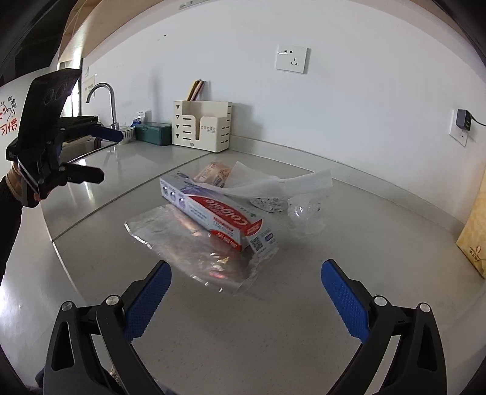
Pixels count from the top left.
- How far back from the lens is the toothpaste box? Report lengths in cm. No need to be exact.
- The toothpaste box sits about 23cm away.
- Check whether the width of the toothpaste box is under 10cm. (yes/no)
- yes
